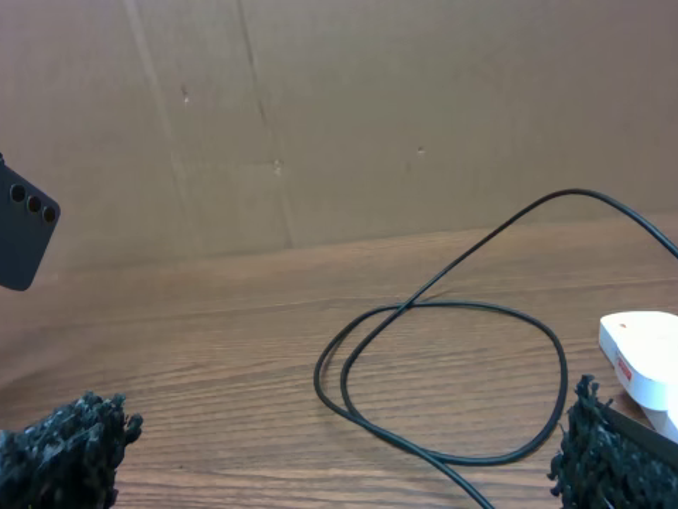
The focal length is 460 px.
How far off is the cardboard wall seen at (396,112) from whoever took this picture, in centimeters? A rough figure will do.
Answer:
57 cm
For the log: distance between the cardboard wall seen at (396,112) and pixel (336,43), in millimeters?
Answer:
108 mm
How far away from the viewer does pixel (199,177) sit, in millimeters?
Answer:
641 mm
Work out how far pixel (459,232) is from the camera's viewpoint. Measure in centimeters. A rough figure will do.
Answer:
61 cm
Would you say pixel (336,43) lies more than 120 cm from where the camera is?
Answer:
No
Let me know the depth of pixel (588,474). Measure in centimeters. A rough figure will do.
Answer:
9 cm
